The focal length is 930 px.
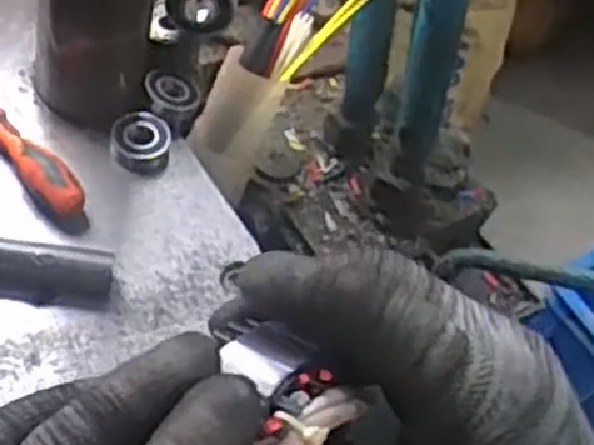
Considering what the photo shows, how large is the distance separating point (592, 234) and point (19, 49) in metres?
0.849

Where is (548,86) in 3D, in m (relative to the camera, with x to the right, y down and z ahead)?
(0.337, -0.183, 1.426)

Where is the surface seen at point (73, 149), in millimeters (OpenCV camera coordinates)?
(-129, -43, 528)

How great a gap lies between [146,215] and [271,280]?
0.246m

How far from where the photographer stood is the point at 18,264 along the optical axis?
45.0 centimetres

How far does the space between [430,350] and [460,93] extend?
90.7cm

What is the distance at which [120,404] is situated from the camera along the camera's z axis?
0.792ft

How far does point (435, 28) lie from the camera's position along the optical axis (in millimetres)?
556

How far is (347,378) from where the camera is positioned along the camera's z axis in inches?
11.06

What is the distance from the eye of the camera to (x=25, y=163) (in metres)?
0.489

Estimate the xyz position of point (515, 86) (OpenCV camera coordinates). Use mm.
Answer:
(296, -186, 1432)

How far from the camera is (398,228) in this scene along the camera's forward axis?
667mm

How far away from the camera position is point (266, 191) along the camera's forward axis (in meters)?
0.656

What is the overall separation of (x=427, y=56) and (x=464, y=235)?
0.599 feet

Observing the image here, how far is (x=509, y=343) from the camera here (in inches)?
11.05

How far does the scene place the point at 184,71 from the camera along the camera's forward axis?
22.16 inches

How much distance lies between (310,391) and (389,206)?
403 millimetres
